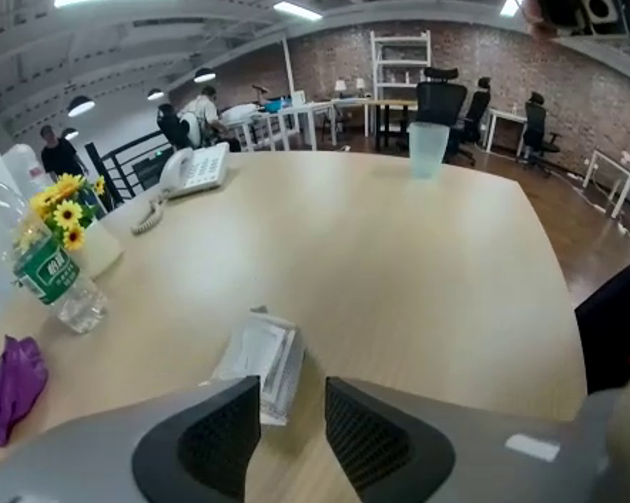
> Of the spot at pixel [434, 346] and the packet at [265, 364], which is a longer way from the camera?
the spot at pixel [434, 346]
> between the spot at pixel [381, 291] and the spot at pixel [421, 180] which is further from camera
the spot at pixel [421, 180]
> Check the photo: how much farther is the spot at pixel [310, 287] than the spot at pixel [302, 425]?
9.8cm
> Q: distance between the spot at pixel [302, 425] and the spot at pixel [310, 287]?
12.5cm
